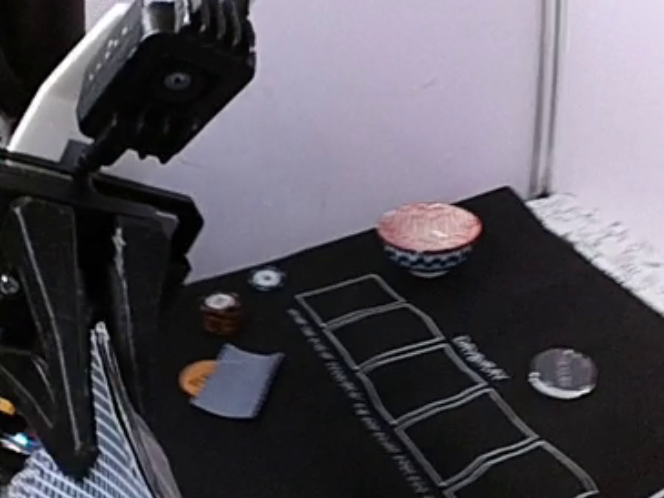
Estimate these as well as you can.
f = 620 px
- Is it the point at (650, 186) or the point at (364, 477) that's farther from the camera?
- The point at (650, 186).
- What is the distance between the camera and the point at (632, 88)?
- 28.1 inches.
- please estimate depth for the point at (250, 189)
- 30.2 inches.
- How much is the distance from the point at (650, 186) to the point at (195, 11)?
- 28.9 inches.
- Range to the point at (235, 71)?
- 6.3 inches.
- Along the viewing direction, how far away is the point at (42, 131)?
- 7.6 inches.
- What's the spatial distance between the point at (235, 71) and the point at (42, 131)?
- 3.1 inches.
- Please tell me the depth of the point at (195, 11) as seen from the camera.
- 5.7 inches.
